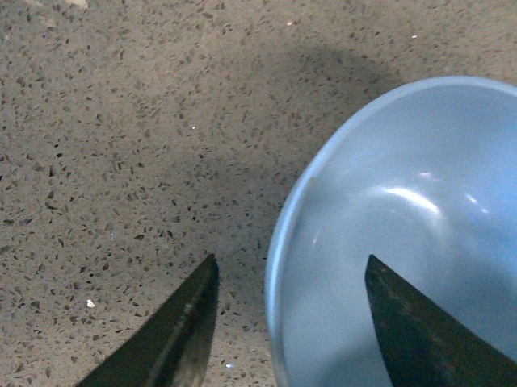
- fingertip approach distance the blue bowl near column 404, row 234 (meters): 0.04
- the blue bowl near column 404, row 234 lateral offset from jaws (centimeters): right: 6
